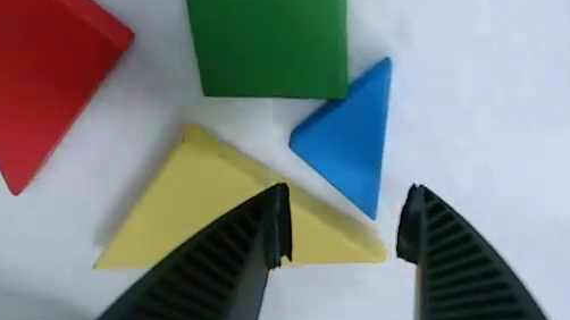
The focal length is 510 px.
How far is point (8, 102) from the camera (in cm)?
13.5
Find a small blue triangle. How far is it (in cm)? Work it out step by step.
Pixel: (349, 136)
Edge pixels: (293, 129), (384, 139)
Apparent size = √((384 - 293)² + (139 - 129)²) = 92 px
True size ≈ 2.5 cm
Depth = focal length · true size / apparent size = 510 · 2.5 / 92 = 13.9 cm
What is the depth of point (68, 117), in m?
0.14
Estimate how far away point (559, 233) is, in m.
0.15
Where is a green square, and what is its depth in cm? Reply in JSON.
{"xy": [266, 18], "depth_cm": 11.5}
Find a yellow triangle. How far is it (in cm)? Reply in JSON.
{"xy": [212, 203], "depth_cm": 14.8}
